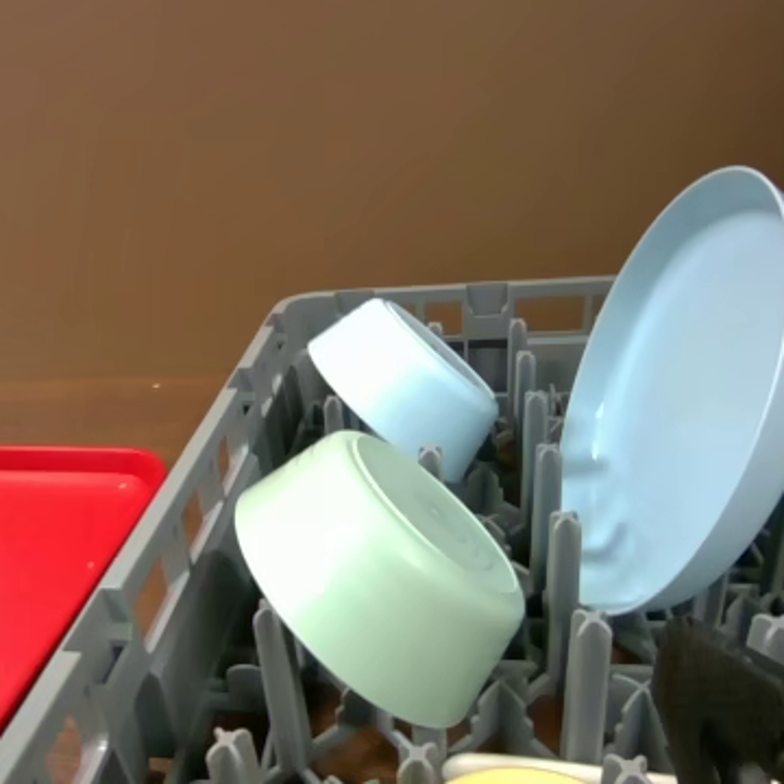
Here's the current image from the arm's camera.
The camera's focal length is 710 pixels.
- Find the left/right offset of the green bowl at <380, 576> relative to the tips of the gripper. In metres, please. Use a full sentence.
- Relative to the jaws, the side-to-side position of the green bowl at <380, 576> is 0.019 metres to the right.
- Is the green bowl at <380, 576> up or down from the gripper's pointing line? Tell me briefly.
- Shift down.
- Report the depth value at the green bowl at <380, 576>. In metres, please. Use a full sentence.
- The z-distance from the camera to the green bowl at <380, 576> is 0.224 metres.
